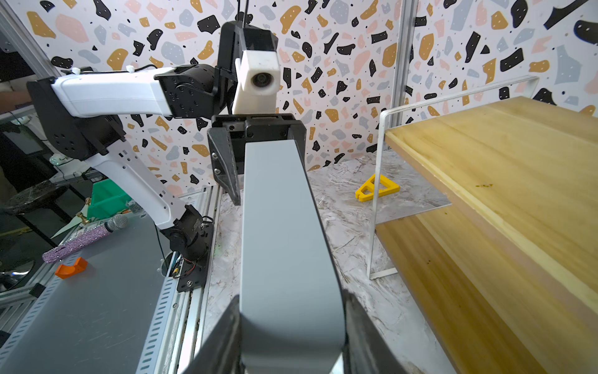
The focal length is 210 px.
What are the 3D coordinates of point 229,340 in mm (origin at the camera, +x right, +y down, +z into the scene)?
(-21, 47, 69)

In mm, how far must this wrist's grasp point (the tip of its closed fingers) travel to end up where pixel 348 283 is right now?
430

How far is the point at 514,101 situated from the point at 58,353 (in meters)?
0.955

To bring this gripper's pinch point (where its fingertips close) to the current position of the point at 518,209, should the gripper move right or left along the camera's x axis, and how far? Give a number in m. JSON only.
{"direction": "right", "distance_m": 0.168}

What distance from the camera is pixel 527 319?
24.4 cm

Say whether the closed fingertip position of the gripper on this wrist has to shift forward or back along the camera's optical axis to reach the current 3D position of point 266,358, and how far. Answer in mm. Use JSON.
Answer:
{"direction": "back", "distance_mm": 19}

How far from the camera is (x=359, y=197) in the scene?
2.144ft

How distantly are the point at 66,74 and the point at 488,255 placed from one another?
2.238ft

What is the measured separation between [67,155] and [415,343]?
0.686 meters

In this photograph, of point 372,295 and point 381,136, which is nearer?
point 381,136

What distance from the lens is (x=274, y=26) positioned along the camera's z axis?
2.029 ft

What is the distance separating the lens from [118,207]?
0.789 m

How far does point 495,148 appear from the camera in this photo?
0.213m

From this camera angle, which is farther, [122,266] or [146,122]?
[146,122]

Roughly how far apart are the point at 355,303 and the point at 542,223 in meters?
0.162

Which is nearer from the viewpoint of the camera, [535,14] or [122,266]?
[535,14]

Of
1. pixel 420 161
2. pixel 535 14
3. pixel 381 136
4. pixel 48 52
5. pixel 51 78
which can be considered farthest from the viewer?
pixel 48 52

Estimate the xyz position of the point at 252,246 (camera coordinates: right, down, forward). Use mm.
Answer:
(-19, 26, 96)

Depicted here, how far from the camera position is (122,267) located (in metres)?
0.618

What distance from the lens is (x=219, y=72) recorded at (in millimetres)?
278

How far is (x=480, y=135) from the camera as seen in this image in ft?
0.769

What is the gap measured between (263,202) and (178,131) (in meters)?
0.746

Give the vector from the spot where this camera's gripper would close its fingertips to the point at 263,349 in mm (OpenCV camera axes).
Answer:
(-12, 4, -20)

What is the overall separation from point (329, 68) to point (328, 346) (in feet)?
2.507

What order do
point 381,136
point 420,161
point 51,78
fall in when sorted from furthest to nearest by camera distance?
point 51,78, point 381,136, point 420,161

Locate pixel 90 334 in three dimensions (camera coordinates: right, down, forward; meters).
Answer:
(-0.475, 0.323, 0.485)

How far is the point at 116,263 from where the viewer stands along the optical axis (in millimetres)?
633
